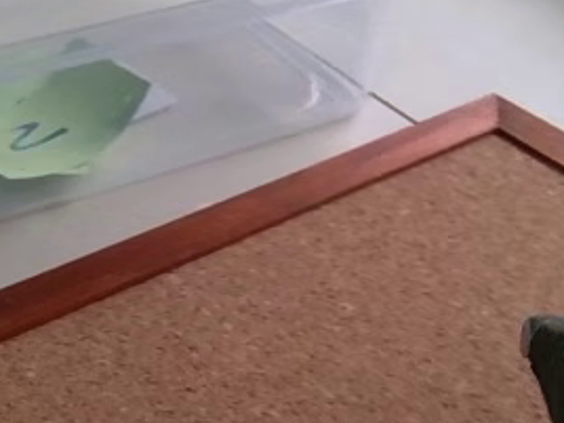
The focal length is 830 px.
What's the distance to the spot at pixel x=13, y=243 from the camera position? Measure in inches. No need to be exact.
10 in
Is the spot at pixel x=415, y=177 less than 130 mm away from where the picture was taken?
no
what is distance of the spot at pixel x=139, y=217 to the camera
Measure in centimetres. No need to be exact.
27 cm
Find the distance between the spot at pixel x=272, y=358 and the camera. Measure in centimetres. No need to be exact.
22 cm
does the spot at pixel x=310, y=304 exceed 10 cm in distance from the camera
yes
